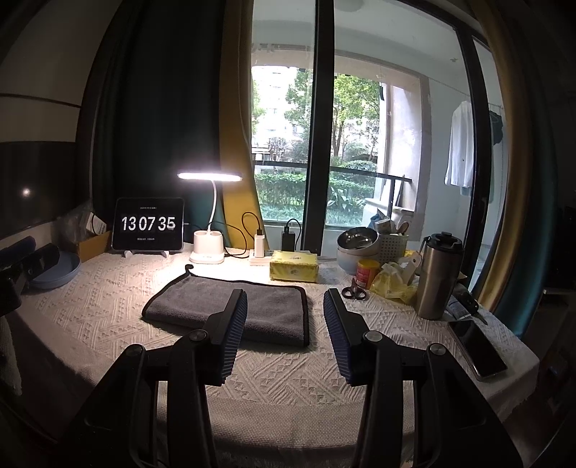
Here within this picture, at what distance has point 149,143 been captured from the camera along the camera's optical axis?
60.5 centimetres

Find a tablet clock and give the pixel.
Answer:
(148,224)

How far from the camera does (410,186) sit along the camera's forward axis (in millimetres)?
2175

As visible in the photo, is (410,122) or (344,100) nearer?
(410,122)

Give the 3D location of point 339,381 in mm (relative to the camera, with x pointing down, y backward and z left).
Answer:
(197, -247, -73)

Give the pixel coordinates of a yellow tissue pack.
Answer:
(293,265)

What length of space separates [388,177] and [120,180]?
245.5 centimetres

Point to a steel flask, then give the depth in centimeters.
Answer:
(437, 275), 34.7 centimeters

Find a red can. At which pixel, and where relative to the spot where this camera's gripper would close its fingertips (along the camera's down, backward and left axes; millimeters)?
(367, 274), offset (57, -378, -199)

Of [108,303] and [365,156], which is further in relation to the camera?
[365,156]

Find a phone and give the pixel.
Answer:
[475,348]

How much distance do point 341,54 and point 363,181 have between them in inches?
61.29

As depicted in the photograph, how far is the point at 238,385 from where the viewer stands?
0.236 meters

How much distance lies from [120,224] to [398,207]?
2593 millimetres

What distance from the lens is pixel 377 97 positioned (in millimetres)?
2257

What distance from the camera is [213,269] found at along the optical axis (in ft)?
1.922

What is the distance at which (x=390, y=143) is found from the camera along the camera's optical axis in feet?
8.270

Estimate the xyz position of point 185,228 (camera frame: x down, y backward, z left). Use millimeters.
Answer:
(-25, -698, 338)

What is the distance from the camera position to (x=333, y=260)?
70.5 centimetres

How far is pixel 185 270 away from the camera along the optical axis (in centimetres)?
55.0

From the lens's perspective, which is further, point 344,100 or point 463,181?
point 344,100

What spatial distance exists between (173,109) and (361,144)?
248.7cm
